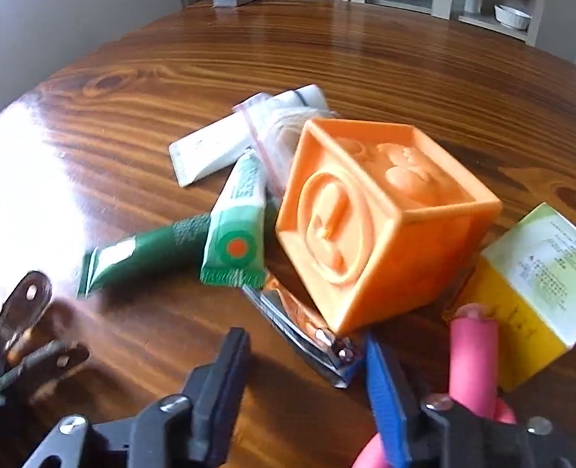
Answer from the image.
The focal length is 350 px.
**Question:** Checking: how far is the surface at x=570, y=372 from my camera right now in cm?
**Answer:** 10.6 cm.

**Question:** Please tell me the depth of the surface at x=295, y=225 as seen from the camera. [cm]
**Answer:** 13.4 cm.

**Question:** Pick the nearer of the surface at x=180, y=403 and the surface at x=495, y=66.
**Answer:** The surface at x=180, y=403.

**Question:** Between the surface at x=73, y=50 and the surface at x=188, y=118, which is further from where the shot was taken?
**Answer:** The surface at x=73, y=50.

